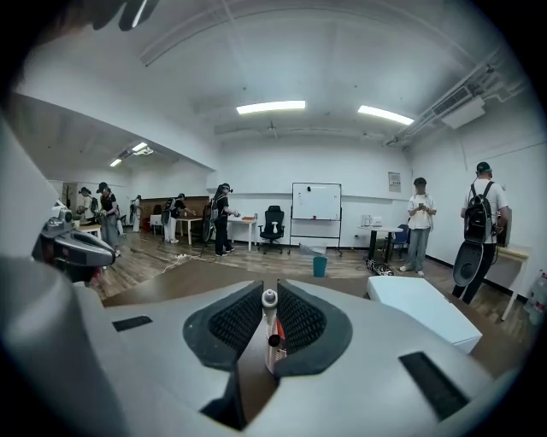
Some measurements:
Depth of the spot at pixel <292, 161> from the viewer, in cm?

320.6 centimetres

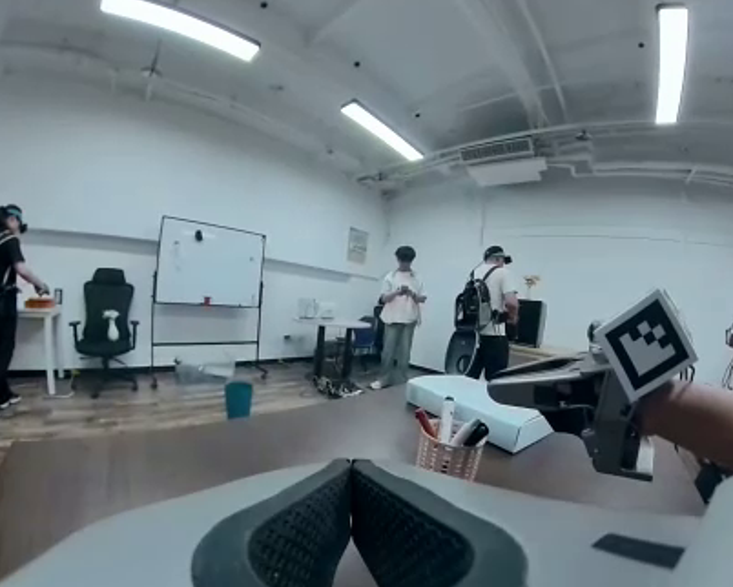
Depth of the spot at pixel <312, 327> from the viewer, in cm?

407.5 centimetres

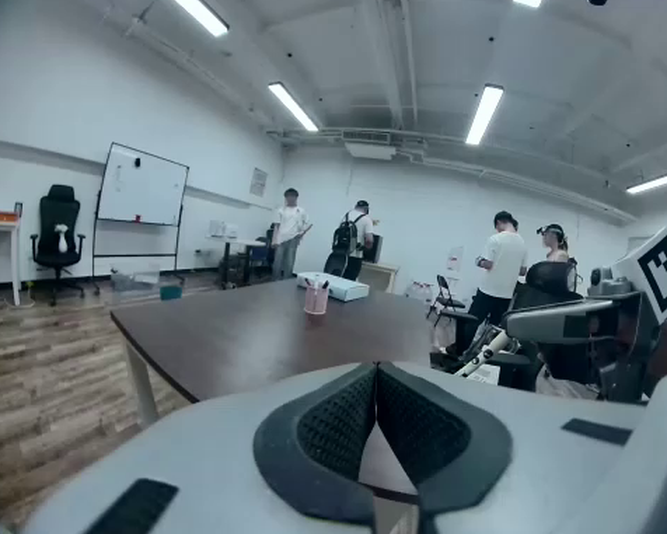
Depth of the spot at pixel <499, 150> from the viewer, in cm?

297.5 centimetres

